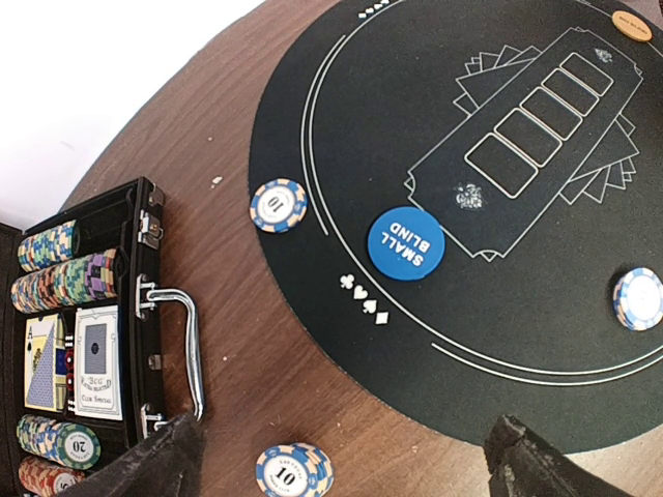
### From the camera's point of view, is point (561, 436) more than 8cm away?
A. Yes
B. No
A

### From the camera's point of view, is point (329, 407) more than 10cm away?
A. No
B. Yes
B

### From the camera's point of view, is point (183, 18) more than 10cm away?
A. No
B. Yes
B

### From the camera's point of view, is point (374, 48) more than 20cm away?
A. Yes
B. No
A

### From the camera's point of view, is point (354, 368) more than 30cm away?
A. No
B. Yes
A

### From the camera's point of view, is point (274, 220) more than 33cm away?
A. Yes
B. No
B

